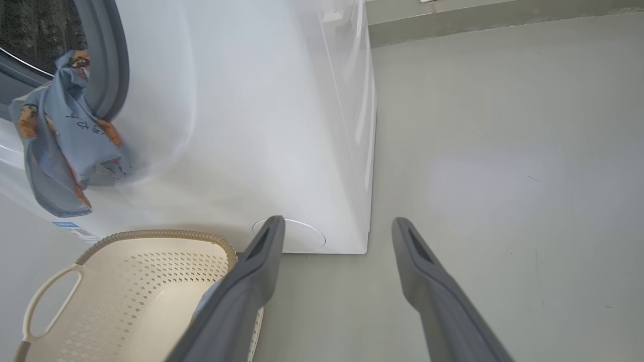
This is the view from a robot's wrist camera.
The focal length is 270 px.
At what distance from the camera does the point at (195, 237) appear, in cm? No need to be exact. 37 cm
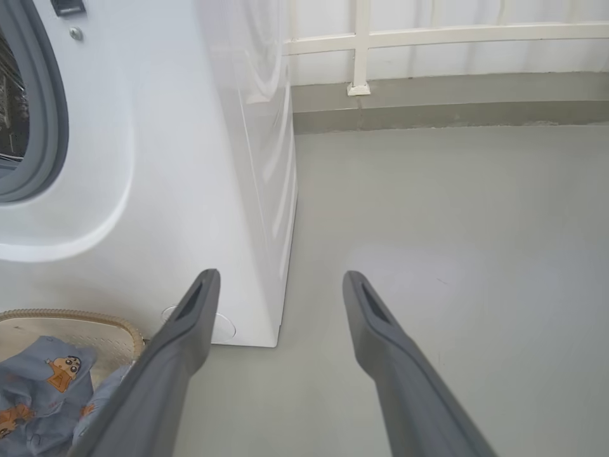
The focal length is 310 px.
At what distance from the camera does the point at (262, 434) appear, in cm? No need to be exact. 39 cm
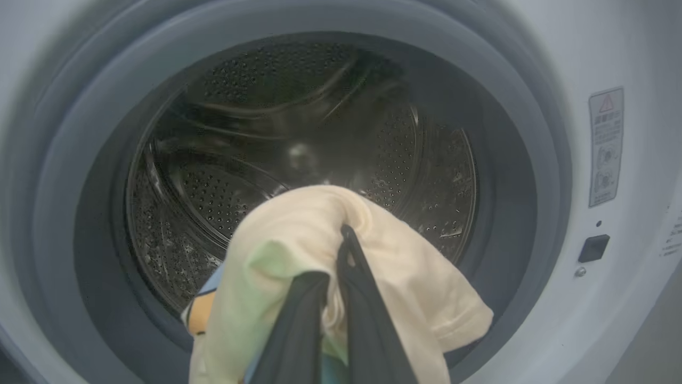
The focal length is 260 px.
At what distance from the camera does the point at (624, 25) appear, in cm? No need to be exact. 10 cm
